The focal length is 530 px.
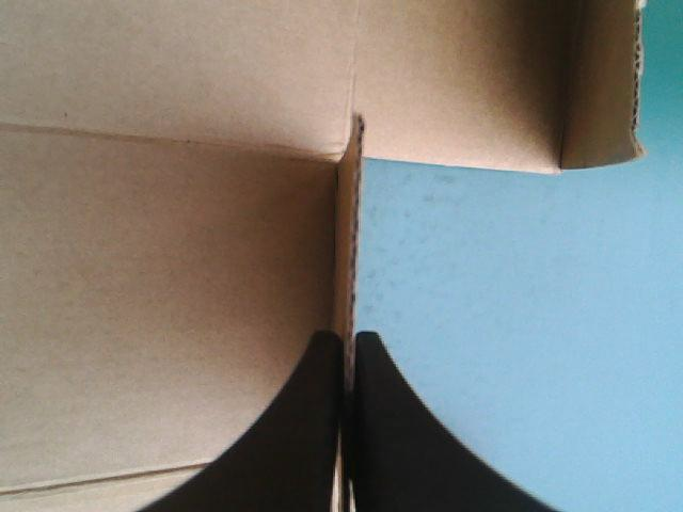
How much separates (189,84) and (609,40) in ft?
0.538

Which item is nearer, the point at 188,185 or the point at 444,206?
the point at 188,185

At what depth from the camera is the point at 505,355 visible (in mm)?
247

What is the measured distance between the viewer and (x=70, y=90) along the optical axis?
149mm

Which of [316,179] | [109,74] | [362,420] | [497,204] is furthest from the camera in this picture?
[497,204]

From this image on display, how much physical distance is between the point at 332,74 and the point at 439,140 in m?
0.052

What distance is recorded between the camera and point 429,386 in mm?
229

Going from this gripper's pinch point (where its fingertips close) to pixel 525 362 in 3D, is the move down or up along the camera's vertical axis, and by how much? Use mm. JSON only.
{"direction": "down", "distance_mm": 31}

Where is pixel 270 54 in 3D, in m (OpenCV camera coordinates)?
(-0.023, -0.057, 0.172)

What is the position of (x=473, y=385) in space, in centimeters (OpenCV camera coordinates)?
(6.0, 7.0, 24.1)

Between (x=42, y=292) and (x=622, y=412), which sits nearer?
(x=42, y=292)

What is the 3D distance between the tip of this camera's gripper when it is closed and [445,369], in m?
0.121

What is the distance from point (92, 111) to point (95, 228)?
3.4 centimetres

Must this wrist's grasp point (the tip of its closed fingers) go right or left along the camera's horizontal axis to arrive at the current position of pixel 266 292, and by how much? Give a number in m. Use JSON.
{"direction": "left", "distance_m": 0.027}

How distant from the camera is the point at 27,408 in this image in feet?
0.515

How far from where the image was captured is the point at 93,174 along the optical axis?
155mm

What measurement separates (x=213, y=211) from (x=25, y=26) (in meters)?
0.071

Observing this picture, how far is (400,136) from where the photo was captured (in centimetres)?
20.0

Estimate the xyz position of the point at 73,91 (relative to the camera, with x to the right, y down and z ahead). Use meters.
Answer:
(-0.075, -0.039, 0.149)

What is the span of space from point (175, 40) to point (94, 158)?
4.3cm

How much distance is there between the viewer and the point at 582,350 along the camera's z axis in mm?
271

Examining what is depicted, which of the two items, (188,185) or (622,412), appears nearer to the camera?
(188,185)

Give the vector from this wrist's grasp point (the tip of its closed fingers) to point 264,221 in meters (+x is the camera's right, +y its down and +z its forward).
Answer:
(-0.027, -0.036, 0.058)

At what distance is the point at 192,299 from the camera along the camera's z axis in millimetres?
174

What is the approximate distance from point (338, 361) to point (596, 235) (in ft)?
0.669

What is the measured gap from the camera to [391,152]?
19.9 cm

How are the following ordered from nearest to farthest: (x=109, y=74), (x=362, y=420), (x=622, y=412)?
(x=362, y=420), (x=109, y=74), (x=622, y=412)
